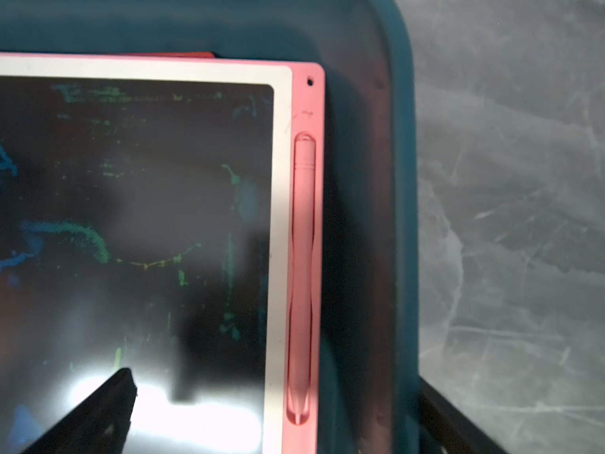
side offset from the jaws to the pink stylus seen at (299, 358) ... 15 mm to the right
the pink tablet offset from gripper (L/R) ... 72 mm to the left
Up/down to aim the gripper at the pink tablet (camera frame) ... Up
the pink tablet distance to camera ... 120 mm
